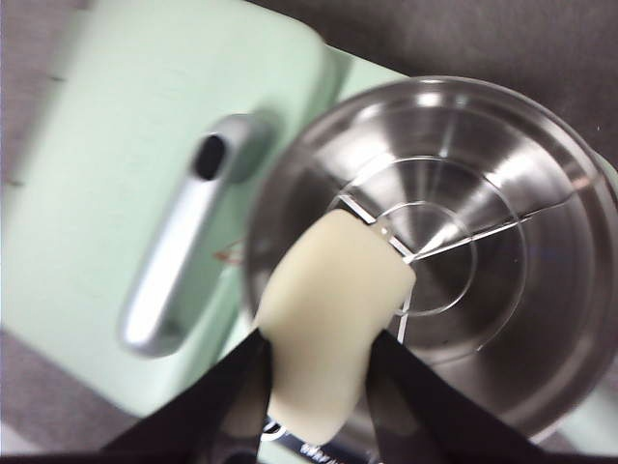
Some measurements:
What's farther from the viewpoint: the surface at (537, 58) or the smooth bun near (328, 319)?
The surface at (537, 58) sits farther back.
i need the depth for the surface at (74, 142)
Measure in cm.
27.4 cm.
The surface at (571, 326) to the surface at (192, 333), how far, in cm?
About 19.7 cm apart.
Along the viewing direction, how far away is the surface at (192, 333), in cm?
That's 26.0 cm.
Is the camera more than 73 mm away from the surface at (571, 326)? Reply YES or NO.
YES
